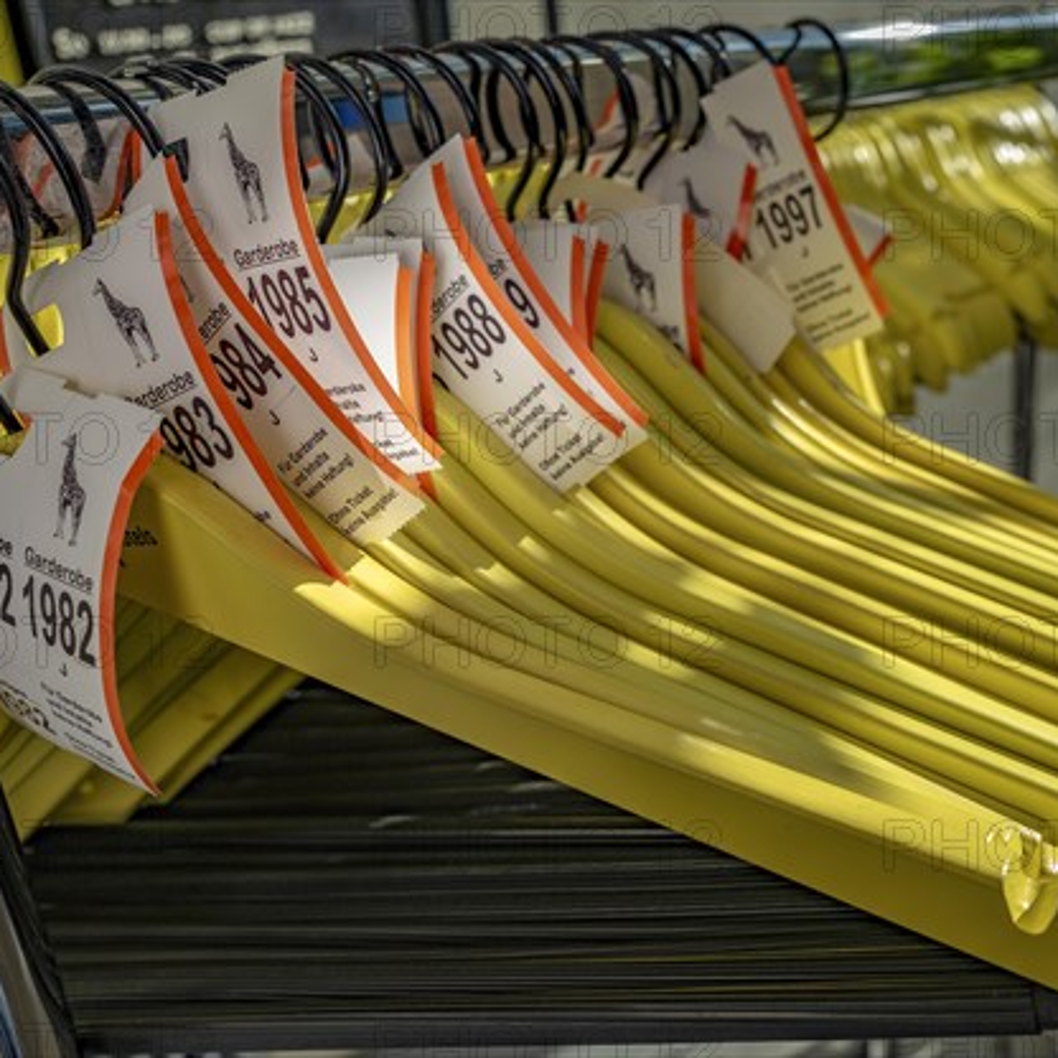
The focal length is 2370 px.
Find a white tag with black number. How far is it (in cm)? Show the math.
Position in the image: (44, 555)
Endpoints: (29, 367), (59, 743)
Size in the image = √((59 − 29)² + (743 − 367)²) = 377 px
Physical size ≈ 10.6 cm
Depth = focal length × physical size ÷ size in the image = 2370 × 10.6 ÷ 377 = 66.6 cm
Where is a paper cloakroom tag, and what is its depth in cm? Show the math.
Position in the image: (281, 242)
Endpoints: (204, 95), (408, 471)
Size in the image = √((408 − 204)² + (471 − 95)²) = 428 px
Physical size ≈ 12.4 cm
Depth = focal length × physical size ÷ size in the image = 2370 × 12.4 ÷ 428 = 68.7 cm
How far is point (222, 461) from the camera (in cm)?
69.1
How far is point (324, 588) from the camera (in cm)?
69.8
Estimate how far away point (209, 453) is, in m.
0.69
